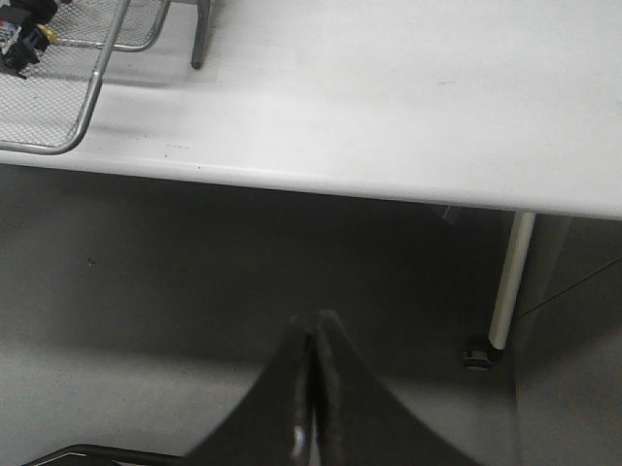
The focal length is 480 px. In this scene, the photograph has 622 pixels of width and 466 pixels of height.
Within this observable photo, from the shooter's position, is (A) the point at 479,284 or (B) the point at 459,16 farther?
(A) the point at 479,284

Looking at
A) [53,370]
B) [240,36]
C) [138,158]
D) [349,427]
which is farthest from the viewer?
[53,370]

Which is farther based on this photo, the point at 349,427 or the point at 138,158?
the point at 138,158

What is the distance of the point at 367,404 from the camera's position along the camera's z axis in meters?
0.07

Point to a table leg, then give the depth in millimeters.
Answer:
(507, 282), 925 millimeters

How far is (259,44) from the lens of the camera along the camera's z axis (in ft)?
1.60

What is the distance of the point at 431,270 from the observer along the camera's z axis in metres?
1.17

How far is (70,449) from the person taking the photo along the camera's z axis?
0.95 metres

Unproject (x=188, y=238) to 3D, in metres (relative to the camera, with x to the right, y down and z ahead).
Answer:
(-0.297, 0.041, 1.186)

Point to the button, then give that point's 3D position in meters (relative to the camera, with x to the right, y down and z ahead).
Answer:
[22, 32], at (-0.196, -0.130, 0.332)

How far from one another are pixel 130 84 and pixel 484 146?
13.29 inches

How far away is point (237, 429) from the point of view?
6.8 cm

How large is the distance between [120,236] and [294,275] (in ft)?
1.44

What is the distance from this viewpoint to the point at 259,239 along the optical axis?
3.901 feet

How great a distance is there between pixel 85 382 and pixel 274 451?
113.9 centimetres

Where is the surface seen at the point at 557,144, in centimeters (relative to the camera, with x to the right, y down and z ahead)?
(23.0, -7.2, 44.5)

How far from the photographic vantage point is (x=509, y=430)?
40.06 inches

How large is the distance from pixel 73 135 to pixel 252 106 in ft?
0.58

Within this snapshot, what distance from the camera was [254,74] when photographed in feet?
1.54
